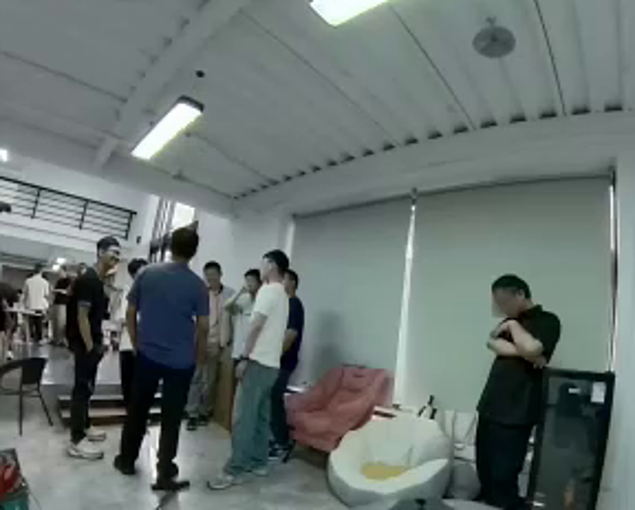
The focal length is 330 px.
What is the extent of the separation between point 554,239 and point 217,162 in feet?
11.869

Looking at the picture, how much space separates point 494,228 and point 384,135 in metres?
1.303

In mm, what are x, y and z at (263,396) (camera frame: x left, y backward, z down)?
(434, -2365, 1012)

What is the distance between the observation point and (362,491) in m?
1.716

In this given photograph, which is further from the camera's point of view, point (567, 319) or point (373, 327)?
point (373, 327)

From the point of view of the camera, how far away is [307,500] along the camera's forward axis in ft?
6.194

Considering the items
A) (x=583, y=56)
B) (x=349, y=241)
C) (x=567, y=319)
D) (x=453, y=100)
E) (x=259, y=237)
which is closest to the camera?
(x=583, y=56)

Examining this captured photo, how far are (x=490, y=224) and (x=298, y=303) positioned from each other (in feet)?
5.978

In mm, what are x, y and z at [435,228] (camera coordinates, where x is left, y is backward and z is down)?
(-1059, -2974, -273)

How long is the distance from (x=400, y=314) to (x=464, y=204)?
1175 mm

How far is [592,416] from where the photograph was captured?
3.760 feet

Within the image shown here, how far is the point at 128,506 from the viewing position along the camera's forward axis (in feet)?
5.327

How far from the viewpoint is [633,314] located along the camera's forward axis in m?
1.477

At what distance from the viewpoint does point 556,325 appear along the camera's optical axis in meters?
1.456

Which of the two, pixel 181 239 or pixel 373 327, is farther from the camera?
pixel 373 327

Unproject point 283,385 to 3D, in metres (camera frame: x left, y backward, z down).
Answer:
(0.337, -2.843, 1.121)

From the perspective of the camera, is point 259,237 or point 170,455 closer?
point 170,455

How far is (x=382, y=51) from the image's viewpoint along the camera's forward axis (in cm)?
210.8

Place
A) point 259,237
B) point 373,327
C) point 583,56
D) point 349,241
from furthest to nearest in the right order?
point 259,237 > point 349,241 > point 373,327 > point 583,56

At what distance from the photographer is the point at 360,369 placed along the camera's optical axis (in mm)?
2986

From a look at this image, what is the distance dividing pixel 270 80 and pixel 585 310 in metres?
2.898

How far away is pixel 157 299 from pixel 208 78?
1692 millimetres

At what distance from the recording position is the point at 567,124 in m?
2.062
